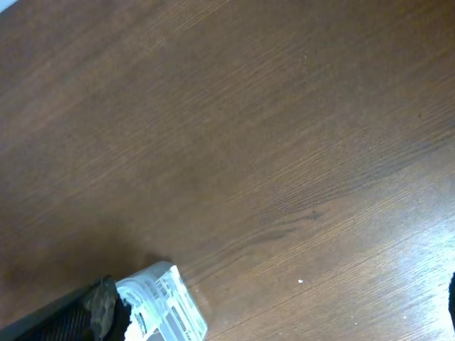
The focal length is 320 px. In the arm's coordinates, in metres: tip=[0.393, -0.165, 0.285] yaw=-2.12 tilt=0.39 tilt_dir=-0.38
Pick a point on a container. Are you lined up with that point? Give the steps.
Container: pixel (168, 328)
Spot straight below the gripper: (289, 193)
Gap right in the picture ≈ -0.118 m
Gap up in the picture ≈ -0.129 m
Picture right, in the arm's axes = (cos(yaw), sin(yaw)) = (cos(-2.12), sin(-2.12)) = (-0.522, -0.853)
Picture up, in the arm's axes = (-sin(yaw), cos(yaw)) = (0.853, -0.522)
Move = gap right × picture right + gap up × picture up = -0.118 × (-0.522, -0.853) + (-0.129) × (0.853, -0.522) = (-0.048, 0.168) m
Target = tip + move = (0.393, -0.165) + (-0.048, 0.168) = (0.345, 0.003) m
Distance to move = √((-0.048)² + 0.168²) = 0.175 m
Lined up (within 0.02 m)? 0.175 ≥ 0.02, so no
